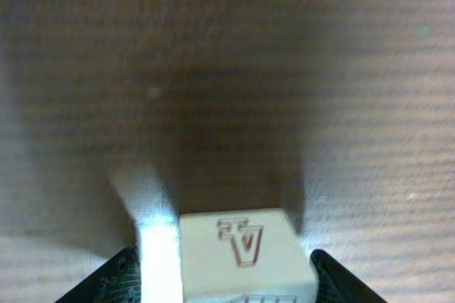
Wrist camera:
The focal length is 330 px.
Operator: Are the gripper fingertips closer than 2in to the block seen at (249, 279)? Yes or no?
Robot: yes
